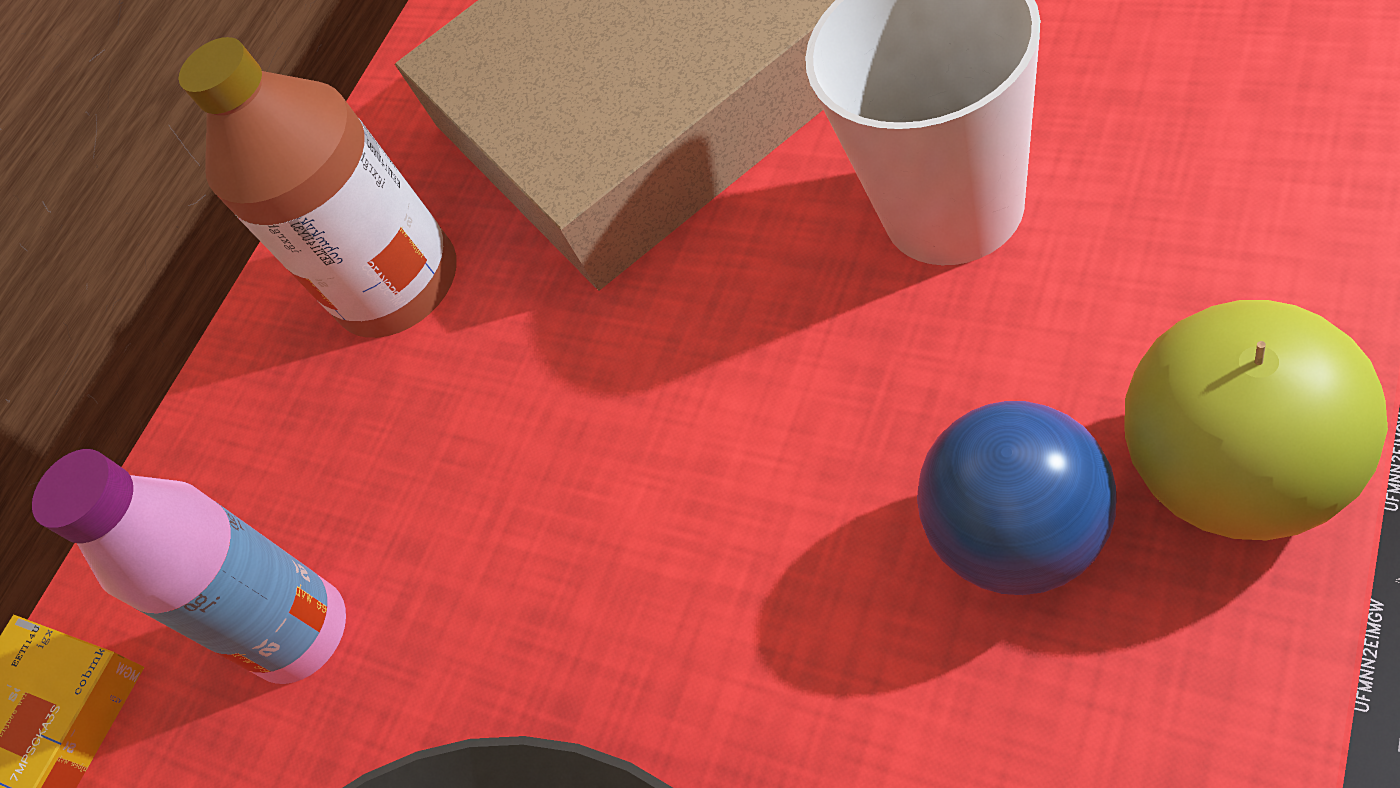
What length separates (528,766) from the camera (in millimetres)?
438

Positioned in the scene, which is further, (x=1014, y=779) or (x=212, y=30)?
(x=212, y=30)

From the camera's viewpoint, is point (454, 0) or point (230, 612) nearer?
point (230, 612)

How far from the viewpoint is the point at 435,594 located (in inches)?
20.84

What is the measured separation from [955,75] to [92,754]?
0.470m

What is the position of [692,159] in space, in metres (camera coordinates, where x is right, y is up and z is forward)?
(-0.003, 0.108, 0.572)

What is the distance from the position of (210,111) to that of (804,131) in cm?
26.8

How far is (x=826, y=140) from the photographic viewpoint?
23.43 inches

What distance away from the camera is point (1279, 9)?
556mm

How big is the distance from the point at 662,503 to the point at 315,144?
0.211 meters

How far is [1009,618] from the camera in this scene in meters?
0.452

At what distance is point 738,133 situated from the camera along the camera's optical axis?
0.579 metres

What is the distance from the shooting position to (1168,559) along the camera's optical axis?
0.446m

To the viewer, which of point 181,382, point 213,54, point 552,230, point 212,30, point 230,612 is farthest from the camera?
point 212,30

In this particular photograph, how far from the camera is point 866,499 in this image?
0.493 meters

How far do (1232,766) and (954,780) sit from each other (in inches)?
3.53

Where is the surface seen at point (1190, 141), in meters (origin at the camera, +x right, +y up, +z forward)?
(0.210, 0.108, 0.534)
